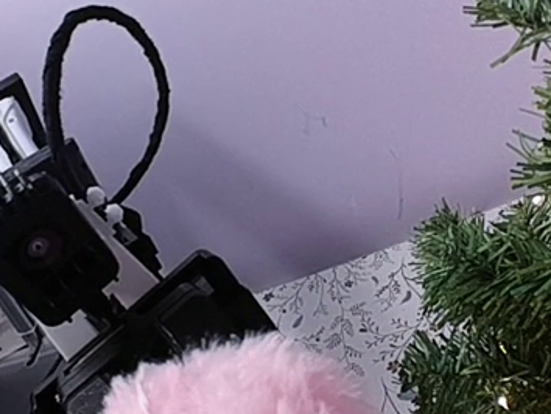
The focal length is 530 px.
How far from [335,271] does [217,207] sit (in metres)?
0.204

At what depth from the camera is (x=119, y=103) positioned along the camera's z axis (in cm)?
71.4

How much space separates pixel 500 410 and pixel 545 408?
2.0cm

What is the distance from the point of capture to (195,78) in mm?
714

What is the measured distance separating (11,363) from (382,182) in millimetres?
707

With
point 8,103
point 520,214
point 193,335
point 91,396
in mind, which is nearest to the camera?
point 91,396

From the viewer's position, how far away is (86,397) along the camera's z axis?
177 millimetres

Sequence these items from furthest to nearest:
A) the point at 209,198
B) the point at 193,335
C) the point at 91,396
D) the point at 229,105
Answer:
the point at 209,198 → the point at 229,105 → the point at 193,335 → the point at 91,396

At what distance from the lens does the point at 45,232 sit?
15.4cm

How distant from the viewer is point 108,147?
2.426 feet

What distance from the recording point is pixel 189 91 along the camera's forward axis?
719mm

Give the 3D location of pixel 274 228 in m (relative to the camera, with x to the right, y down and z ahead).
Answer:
(-0.001, 0.033, 0.832)

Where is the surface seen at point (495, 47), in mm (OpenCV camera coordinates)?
(340, -242, 744)

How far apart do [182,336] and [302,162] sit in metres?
0.605

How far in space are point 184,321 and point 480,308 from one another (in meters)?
0.121

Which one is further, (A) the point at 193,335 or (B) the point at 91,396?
(A) the point at 193,335

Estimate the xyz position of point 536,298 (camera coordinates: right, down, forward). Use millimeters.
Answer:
(108, 37, 200)

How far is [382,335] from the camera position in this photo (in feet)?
2.125

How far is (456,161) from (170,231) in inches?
18.42

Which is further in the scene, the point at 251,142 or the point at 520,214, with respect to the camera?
the point at 251,142

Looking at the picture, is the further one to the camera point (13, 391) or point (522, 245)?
point (13, 391)

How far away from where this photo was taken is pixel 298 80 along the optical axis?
73.2cm

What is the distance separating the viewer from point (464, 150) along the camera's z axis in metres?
0.814
